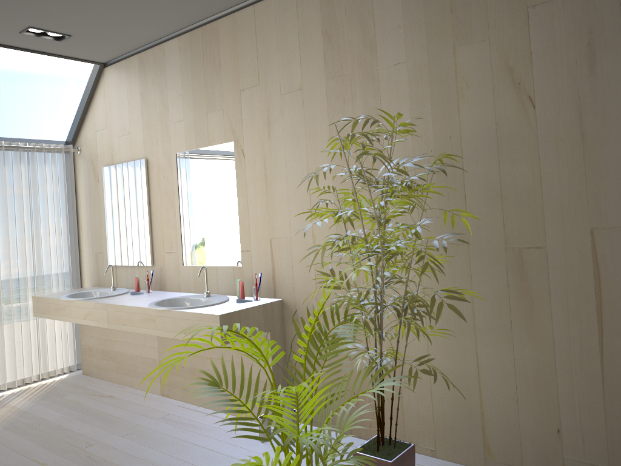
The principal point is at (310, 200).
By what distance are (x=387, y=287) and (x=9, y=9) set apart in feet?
9.86

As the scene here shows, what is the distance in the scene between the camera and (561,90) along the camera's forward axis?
93.0 inches

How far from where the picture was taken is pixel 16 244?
4566 mm

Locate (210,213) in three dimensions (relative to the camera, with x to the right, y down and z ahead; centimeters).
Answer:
(-72, 9, 389)

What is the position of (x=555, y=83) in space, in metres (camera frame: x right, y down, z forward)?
(1.09, -0.52, 2.38)

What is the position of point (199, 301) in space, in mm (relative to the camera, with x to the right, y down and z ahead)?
(-762, 692, 3697)

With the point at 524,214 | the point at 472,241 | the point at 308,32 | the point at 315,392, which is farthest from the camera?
the point at 308,32

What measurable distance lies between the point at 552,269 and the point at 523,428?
2.53 feet

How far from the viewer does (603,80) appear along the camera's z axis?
2259mm

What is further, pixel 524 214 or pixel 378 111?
pixel 378 111

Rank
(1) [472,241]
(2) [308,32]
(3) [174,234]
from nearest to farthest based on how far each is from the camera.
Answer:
1. (1) [472,241]
2. (2) [308,32]
3. (3) [174,234]

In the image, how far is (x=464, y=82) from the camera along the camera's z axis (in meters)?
2.65

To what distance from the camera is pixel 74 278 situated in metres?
4.97

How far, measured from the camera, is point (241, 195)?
145 inches

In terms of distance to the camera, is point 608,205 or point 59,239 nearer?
point 608,205

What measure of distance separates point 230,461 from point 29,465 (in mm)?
1166

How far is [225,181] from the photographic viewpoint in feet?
12.4

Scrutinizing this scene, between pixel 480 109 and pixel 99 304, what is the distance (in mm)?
2930

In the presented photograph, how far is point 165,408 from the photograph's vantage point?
3.82m

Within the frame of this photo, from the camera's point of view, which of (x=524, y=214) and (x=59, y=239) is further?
(x=59, y=239)

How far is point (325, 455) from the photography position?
1.89 m

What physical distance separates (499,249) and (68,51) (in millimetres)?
3673

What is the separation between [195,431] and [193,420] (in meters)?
0.20
